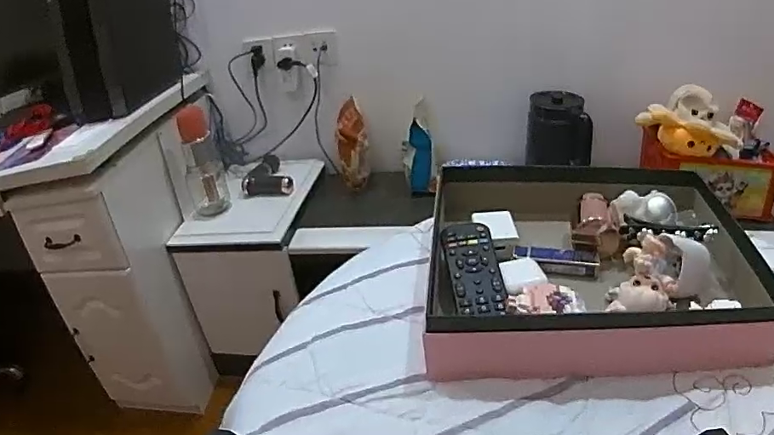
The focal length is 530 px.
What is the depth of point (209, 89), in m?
1.216
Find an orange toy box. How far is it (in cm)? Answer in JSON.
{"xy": [715, 170], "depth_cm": 108.1}
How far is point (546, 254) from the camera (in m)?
0.466
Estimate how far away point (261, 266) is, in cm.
109.0
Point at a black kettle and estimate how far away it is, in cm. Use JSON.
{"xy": [559, 127], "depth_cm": 113.4}
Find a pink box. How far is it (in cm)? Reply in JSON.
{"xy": [604, 348], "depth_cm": 35.6}
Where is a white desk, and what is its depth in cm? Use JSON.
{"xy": [77, 166], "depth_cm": 76.4}
